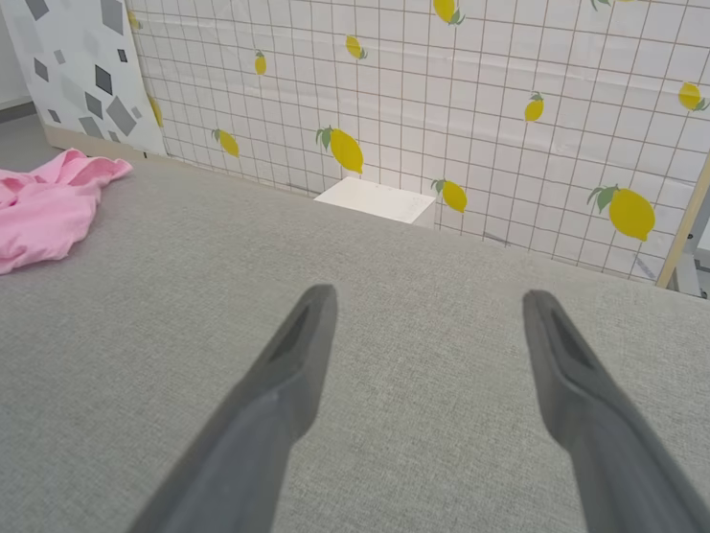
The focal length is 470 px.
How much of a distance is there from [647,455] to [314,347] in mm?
59

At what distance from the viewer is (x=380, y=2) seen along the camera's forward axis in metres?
0.823

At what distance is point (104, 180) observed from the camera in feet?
1.710

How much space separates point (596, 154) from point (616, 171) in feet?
0.145

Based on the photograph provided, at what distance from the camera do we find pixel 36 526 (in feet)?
0.739

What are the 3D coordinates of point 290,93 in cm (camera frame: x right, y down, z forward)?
(-13.4, -36.8, 102.0)

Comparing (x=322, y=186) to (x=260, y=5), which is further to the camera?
(x=322, y=186)

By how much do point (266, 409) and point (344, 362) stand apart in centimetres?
21.3

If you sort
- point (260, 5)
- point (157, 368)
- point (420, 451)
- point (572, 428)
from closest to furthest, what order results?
point (572, 428)
point (420, 451)
point (157, 368)
point (260, 5)

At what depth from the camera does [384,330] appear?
313mm

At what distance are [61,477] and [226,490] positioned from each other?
22.5 centimetres

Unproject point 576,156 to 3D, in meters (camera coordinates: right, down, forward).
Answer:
(0.383, -0.191, 0.779)

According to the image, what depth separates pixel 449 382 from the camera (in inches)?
10.82

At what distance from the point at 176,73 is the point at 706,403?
1219mm

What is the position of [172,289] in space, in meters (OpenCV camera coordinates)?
(-0.130, 0.017, 0.359)

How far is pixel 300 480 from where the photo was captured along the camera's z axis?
231 mm

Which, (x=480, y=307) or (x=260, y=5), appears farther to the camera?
(x=260, y=5)

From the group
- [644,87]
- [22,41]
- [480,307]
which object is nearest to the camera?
[480,307]

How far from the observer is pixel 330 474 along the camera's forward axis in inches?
9.16

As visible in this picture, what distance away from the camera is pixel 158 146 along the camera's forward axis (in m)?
1.326

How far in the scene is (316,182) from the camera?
1.111 m

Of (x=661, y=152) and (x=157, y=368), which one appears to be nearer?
(x=157, y=368)

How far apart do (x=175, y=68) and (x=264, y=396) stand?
4.066 feet
